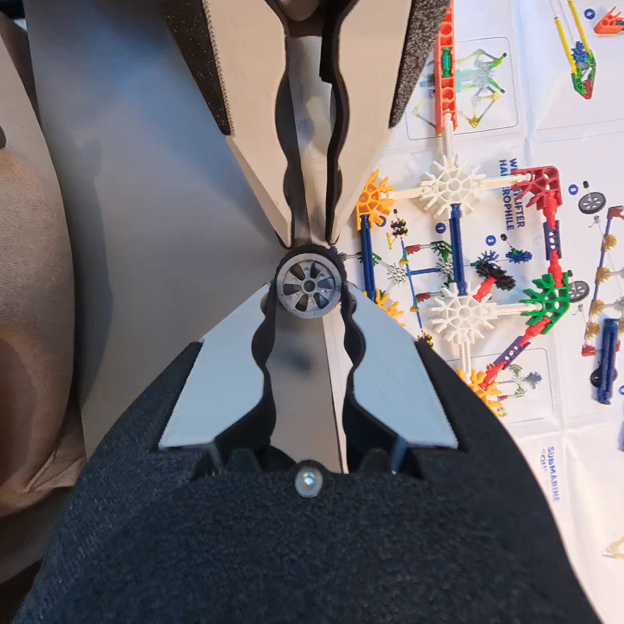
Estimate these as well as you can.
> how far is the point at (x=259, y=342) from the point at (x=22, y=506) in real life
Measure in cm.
21.7
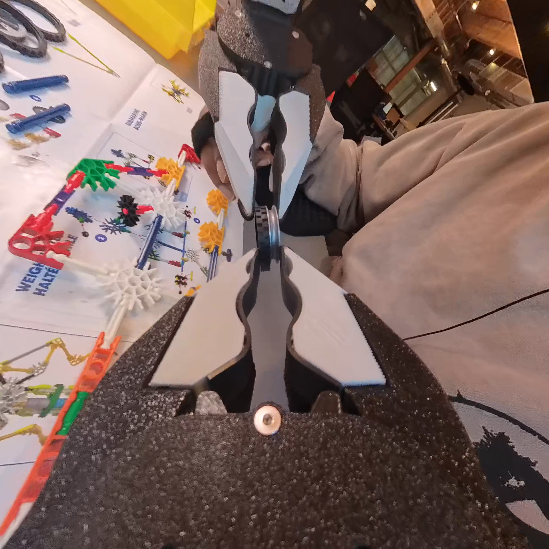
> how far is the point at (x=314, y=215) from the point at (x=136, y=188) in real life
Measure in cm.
23.8
